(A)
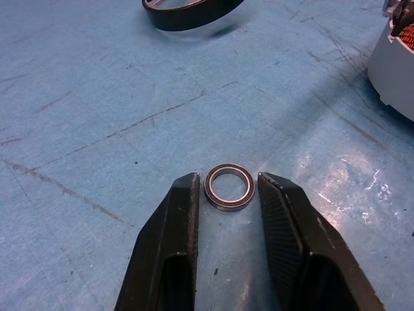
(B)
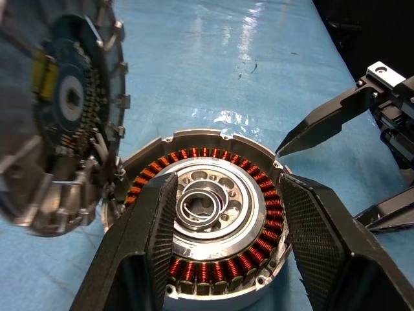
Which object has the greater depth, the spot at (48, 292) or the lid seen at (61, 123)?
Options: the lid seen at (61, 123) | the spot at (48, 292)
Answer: the spot at (48, 292)
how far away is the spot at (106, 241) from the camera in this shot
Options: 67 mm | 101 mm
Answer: 67 mm
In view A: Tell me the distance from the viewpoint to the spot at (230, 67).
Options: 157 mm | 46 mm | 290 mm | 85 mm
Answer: 157 mm
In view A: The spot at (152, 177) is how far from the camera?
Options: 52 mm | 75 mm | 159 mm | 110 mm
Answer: 110 mm
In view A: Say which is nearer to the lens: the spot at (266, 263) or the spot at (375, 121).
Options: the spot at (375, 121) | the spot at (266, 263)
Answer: the spot at (266, 263)
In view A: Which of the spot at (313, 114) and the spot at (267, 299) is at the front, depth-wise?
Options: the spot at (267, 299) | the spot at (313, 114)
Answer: the spot at (267, 299)
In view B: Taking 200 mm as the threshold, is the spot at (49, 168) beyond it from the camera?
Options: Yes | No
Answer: No
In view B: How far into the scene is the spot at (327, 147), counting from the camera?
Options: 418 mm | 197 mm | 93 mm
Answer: 197 mm
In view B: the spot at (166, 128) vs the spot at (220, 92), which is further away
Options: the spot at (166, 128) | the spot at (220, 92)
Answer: the spot at (220, 92)
